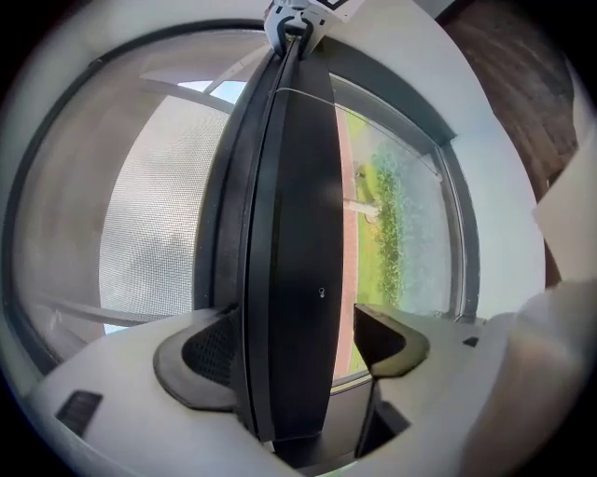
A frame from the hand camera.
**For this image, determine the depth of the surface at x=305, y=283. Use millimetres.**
102 millimetres

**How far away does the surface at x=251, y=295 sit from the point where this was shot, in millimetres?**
89 millimetres

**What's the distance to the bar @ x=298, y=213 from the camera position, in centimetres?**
11 centimetres

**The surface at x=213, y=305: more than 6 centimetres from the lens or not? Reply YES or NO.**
YES

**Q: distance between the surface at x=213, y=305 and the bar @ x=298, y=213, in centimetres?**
9 centimetres

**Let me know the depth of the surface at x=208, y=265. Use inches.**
3 inches

